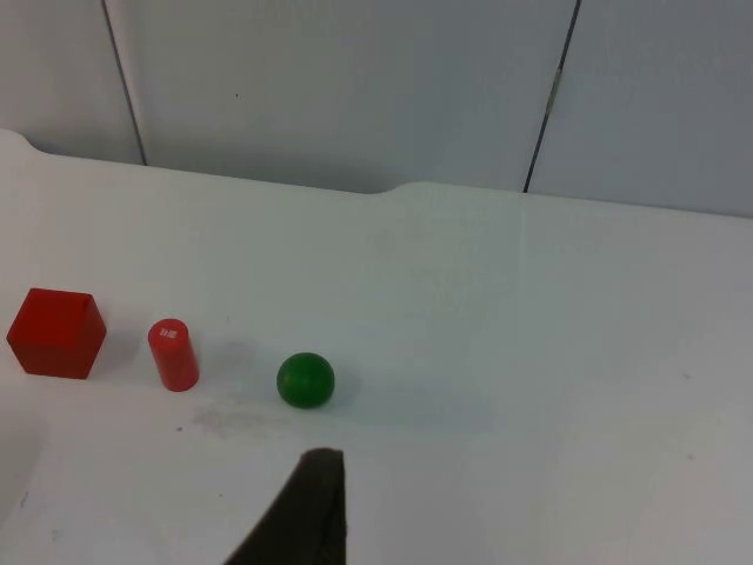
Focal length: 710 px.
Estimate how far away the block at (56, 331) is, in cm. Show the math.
True size ≈ 6.7 cm
Opposite edges: (51, 376), (61, 290)
Apparent size = √((61 - 51)² + (376 - 290)²) = 87 px
Depth = focal length · true size / apparent size = 710 · 6.7 / 87 = 54.7 cm
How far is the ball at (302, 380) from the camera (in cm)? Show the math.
True size ≈ 4.3 cm
Opposite edges: (277, 380), (334, 380)
Apparent size = 334 - 277 = 57 px
Depth = focal length · true size / apparent size = 710 · 4.3 / 57 = 53.6 cm
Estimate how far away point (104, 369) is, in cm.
57.1
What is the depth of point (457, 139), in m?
0.682
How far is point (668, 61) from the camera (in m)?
0.597
